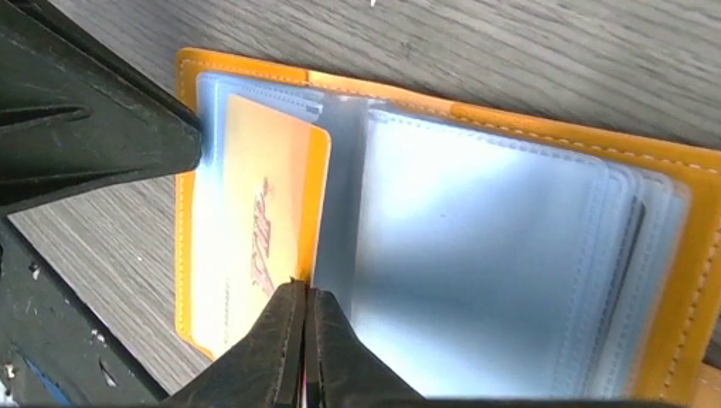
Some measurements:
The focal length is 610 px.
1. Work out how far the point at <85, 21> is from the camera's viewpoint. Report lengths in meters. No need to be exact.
The point at <85, 21> sits about 0.22 meters away.
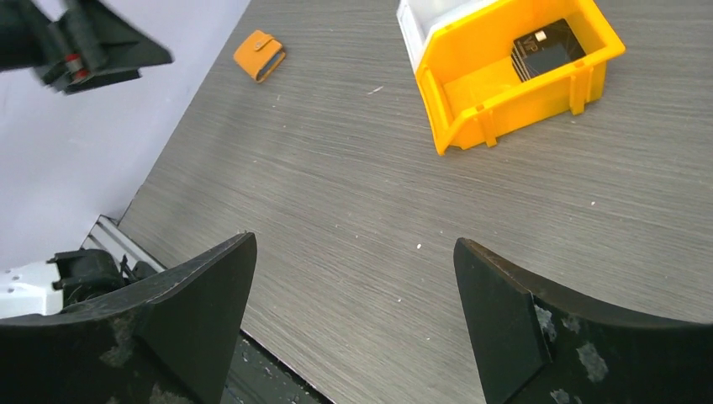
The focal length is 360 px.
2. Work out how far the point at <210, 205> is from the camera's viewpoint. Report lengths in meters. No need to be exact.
The point at <210, 205> sits about 0.59 meters away.
